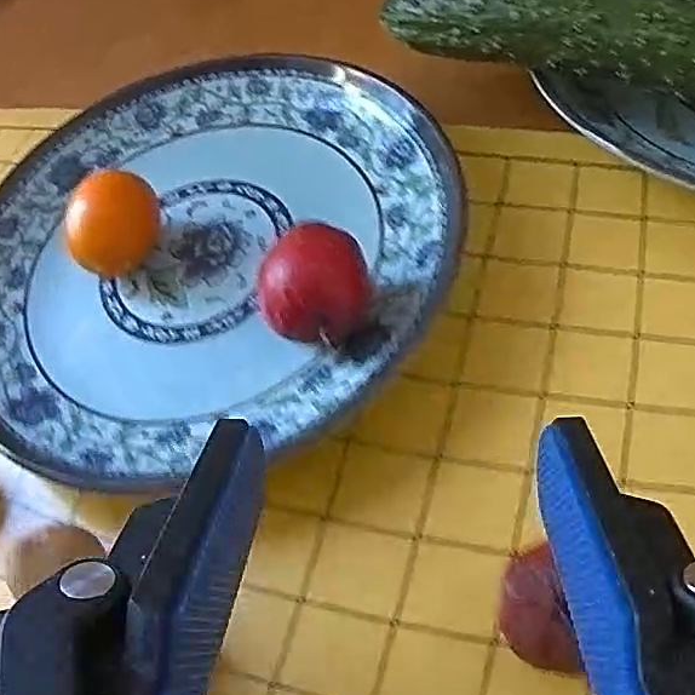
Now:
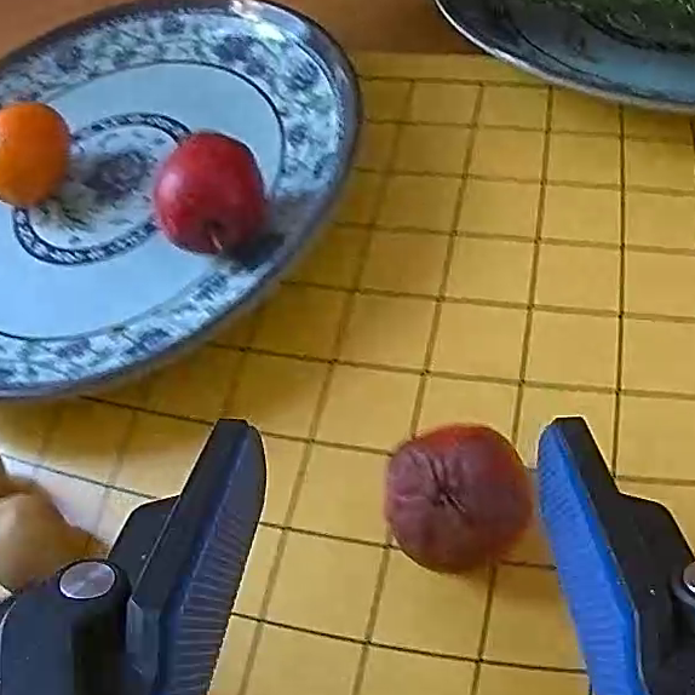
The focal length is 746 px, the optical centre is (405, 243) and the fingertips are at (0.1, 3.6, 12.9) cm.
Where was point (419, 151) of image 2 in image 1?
[517, 237]
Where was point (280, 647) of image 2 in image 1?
out of view
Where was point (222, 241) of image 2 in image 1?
[329, 335]
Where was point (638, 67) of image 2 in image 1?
out of view
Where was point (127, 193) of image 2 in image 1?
[220, 268]
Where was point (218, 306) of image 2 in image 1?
[326, 402]
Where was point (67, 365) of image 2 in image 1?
[168, 453]
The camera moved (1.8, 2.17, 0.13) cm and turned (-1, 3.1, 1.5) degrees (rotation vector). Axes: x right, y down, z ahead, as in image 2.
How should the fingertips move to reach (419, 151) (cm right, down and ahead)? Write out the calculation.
In image 1: (517, 237)
Lens distortion: small
With the camera's turn undone = (517, 237) rotated by (1, -3.1, -1.5) degrees = (476, 222)
Shift in y = 222 - 151 = 71 px
Pixels from centre = 222 - 243 = -21 px
Depth = (focal length * move down - pixels from centre * move ahead) / shift = (746 * 2.17 - (-21) * 0.13) / 71 = (1618.82 - (-2.73)) / 71 = 1621.55 / 71 = 22.8 cm
Right of the camera = (x - centre x) * depth / focal length = (419 - 405) * 22.8 / 746 = 0.4 cm
Down from the camera = (y - centre y) * depth / focal length = (151 - 243) * 22.8 / 746 = -2.8 cm
From the fingertips = (right, down, depth) - fingertips = (0.4, -2.8, 22.8) - (0.1, 3.6, 12.9) = (0.3, -6.4, 9.9) cm
Would closing now pinch that exact spot? no
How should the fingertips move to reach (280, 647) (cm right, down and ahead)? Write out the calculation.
In image 1: out of view, so can't triangulate
Depth ≈ 13.9 cm
Right of the camera ≈ -2.6 cm
Down from the camera ≈ 8.5 cm
From the fingertips = (right, down, depth) - fingertips = (-2.6, 8.5, 13.9) - (0.1, 3.6, 12.9) = (-2.7, 4.9, 1.0) cm
Would closing now pinch that exact spot? no
